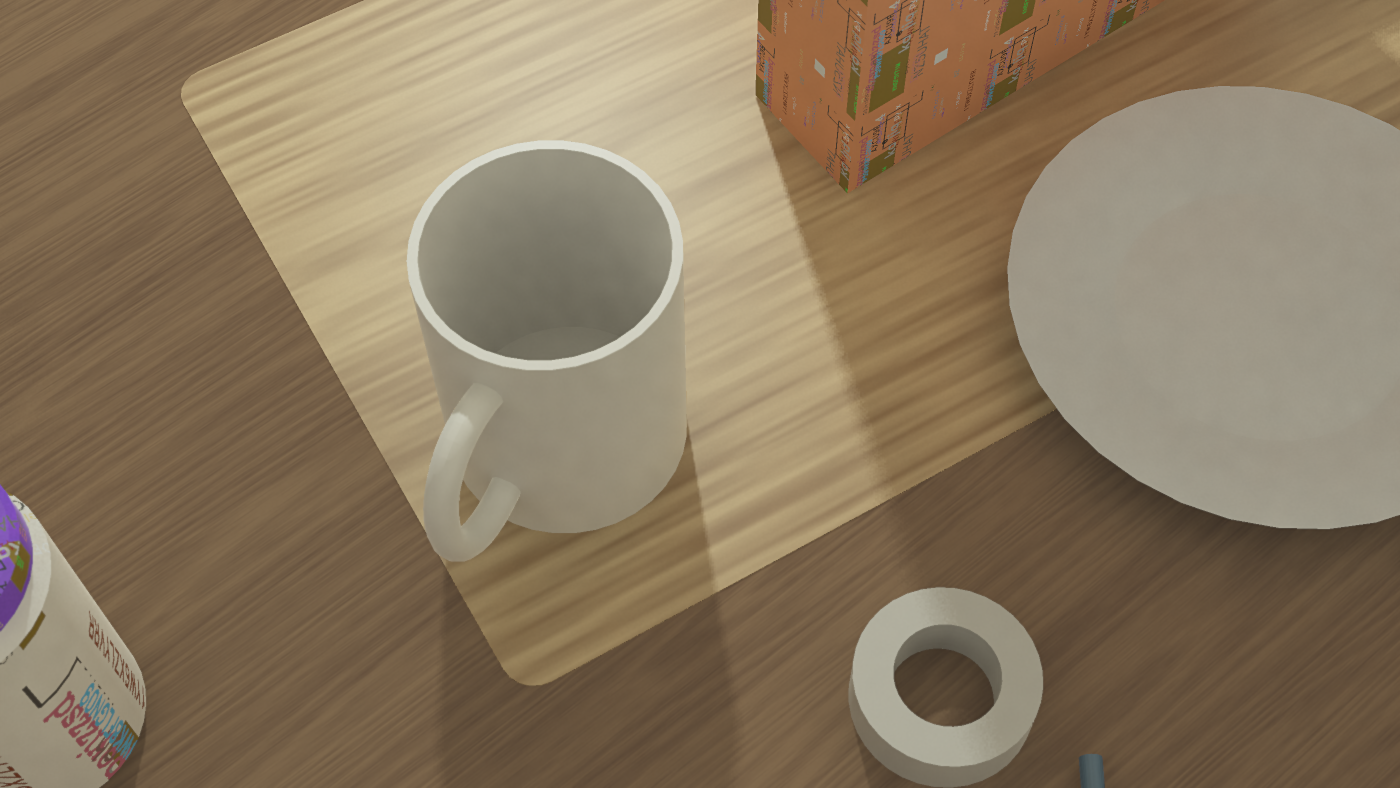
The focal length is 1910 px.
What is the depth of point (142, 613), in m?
0.592
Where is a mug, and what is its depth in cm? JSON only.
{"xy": [549, 293], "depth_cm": 61.9}
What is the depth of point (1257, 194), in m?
0.663
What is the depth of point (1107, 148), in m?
0.660
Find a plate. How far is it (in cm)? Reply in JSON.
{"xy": [1225, 301], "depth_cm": 64.2}
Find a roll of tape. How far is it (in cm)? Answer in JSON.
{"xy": [967, 636], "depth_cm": 57.2}
